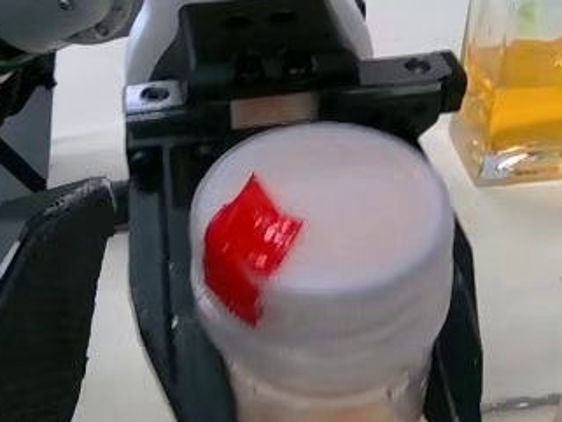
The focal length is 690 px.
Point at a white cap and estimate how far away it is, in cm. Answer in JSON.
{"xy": [358, 298], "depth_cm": 8.6}
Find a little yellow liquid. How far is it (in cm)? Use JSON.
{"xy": [545, 98], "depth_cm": 35.7}
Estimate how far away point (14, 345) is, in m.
0.067
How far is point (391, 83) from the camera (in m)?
0.149
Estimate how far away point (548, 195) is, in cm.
38.2
